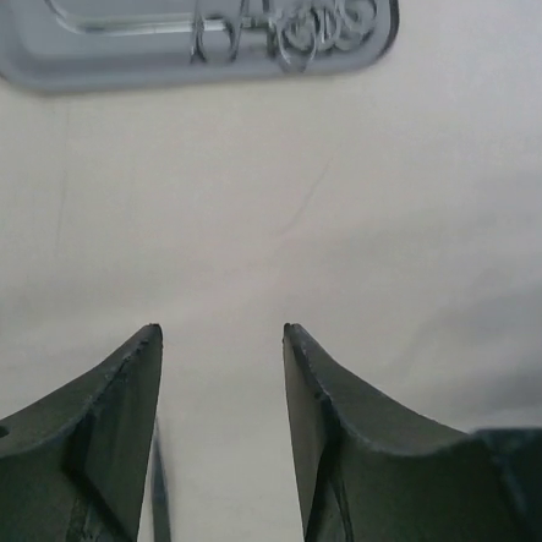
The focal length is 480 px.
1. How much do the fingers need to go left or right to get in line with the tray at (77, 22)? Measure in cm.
8.7 left
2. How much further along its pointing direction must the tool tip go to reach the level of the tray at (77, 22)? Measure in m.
0.193
